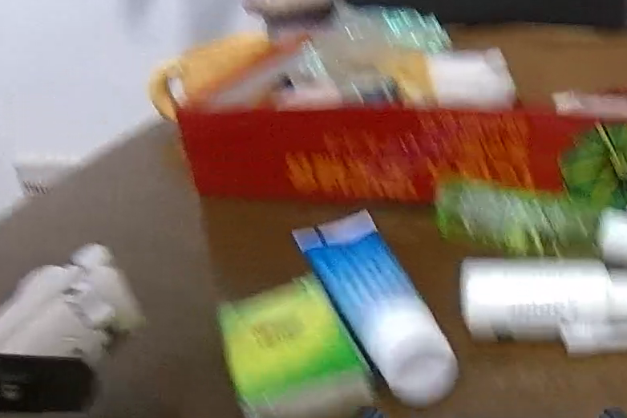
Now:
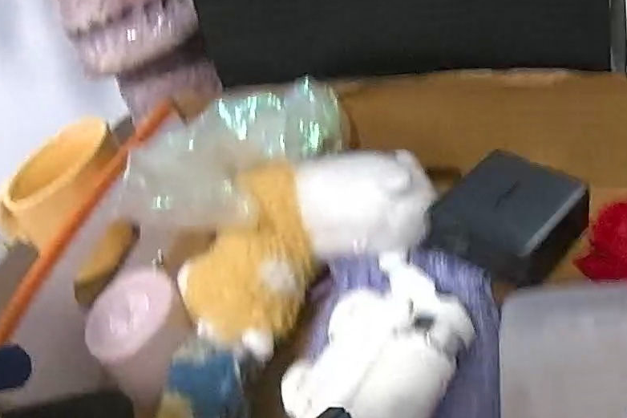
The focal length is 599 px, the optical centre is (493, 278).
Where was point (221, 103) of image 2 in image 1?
[385, 12]
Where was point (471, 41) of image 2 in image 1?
[539, 11]
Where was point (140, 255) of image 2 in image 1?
hidden
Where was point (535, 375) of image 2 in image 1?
hidden
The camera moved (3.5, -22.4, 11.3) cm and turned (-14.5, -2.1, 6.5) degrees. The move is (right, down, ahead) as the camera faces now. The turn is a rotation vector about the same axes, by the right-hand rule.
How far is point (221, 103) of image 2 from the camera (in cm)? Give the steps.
In image 1: (385, 12)
Lens distortion: too large to triangulate
Depth by eye ≈ 27.2 cm
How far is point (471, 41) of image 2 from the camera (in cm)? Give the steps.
In image 1: (539, 11)
Lens distortion: too large to triangulate
Depth by eye ≈ 29.2 cm
